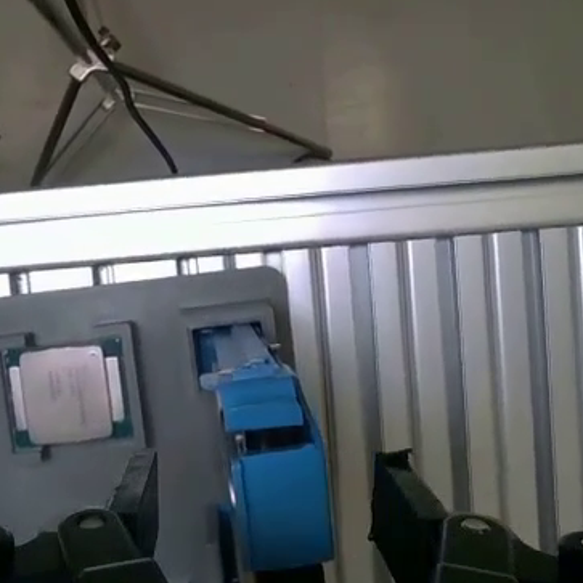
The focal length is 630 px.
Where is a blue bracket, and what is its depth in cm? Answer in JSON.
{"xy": [273, 440], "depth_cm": 14.3}
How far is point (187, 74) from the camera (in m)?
1.087
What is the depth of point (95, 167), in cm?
108.7
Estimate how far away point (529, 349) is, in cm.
29.3
